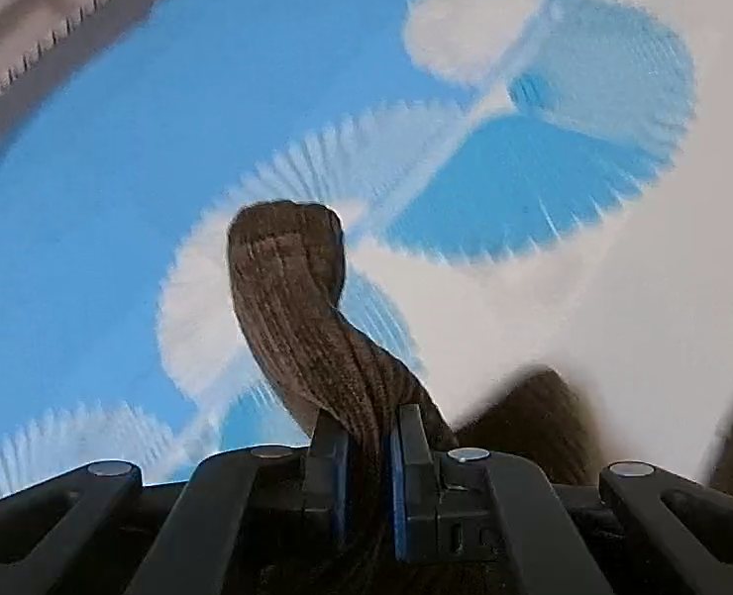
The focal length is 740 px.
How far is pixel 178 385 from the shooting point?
48.3 centimetres

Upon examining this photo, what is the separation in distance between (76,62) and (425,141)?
0.741m

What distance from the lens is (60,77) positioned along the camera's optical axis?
1.022 meters

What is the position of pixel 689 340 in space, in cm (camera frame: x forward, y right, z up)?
(34.0, 15.9, -2.3)

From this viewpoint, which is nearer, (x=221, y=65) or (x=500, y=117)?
(x=500, y=117)

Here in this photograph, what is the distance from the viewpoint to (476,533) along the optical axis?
0.091m

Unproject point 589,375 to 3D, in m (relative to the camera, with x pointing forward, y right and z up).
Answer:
(0.355, 0.111, -0.040)

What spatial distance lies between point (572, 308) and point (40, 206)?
24.05 inches

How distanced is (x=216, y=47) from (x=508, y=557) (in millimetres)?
829

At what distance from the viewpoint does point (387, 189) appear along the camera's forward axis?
1.687 feet

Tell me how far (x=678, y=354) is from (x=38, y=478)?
1.400ft

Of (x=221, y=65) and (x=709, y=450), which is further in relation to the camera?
(x=221, y=65)

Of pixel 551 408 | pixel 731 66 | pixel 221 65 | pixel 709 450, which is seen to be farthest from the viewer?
pixel 221 65

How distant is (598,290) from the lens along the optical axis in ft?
1.258

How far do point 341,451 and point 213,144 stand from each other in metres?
0.596

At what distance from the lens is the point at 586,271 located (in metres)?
0.394

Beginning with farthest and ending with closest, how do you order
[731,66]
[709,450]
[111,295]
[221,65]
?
[221,65]
[111,295]
[731,66]
[709,450]

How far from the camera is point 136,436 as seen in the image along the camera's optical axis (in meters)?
0.471

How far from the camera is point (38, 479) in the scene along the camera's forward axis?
485 millimetres

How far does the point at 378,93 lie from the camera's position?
596 mm

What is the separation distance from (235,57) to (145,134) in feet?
0.424

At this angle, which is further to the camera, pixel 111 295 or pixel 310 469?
pixel 111 295

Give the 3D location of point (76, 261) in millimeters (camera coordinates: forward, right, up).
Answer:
(647, -268, 30)
